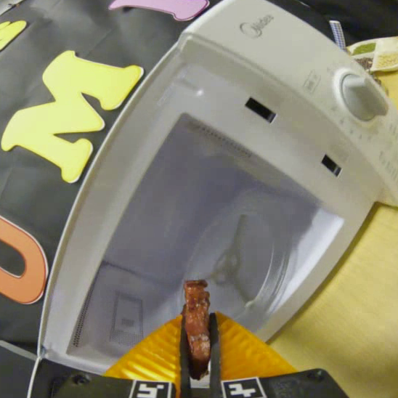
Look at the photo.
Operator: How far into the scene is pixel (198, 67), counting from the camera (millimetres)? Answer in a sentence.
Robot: In camera coordinates, pixel (198, 67) has a depth of 120 millimetres.
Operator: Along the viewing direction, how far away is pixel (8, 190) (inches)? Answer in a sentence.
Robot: In this image, the depth of pixel (8, 190) is roughly 18.6 inches.
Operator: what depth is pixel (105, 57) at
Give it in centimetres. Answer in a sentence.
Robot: Seen from the camera, pixel (105, 57) lies at a depth of 49.1 centimetres.
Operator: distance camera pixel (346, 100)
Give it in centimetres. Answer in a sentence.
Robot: Pixel (346, 100) has a depth from the camera of 12.8 centimetres.
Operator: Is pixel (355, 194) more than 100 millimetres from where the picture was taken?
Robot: yes
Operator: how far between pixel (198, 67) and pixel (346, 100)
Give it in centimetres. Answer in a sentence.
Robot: Measured in 3D, the distance from pixel (198, 67) to pixel (346, 100) is 10.5 centimetres.
